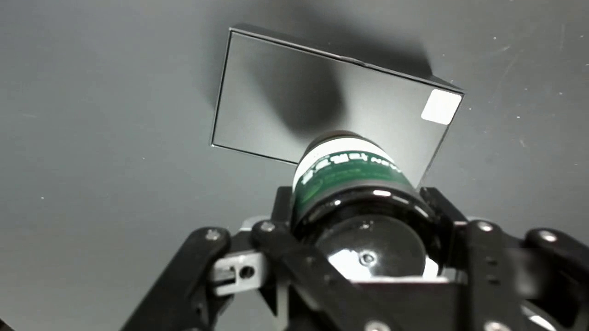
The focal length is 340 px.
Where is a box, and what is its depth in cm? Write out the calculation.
Pixel: (303, 90)
Opposite edges: (221, 83), (445, 132)
Size in pixels = √((445 − 221)² + (132 − 83)²) = 229 px
Actual size ≈ 19.9 cm
Distance = focal length × actual size ÷ size in pixels = 340 × 19.9 ÷ 229 = 29.5 cm
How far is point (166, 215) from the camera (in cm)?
42.4
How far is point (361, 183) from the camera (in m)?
0.14
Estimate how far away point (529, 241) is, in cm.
11.6
